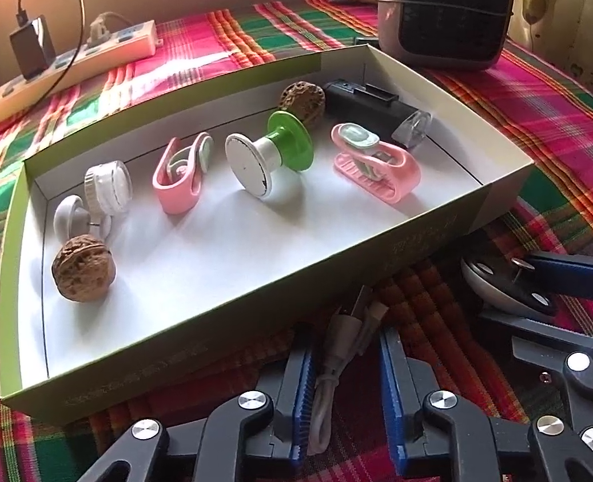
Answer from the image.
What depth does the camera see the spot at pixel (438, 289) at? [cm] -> 13.7 cm.
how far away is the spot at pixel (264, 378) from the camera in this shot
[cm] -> 9.3 cm.
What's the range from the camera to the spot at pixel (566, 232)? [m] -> 0.151 m.
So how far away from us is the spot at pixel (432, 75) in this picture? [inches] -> 10.0 in.
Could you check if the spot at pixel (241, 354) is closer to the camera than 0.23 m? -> Yes.
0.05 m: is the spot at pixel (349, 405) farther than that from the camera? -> Yes.
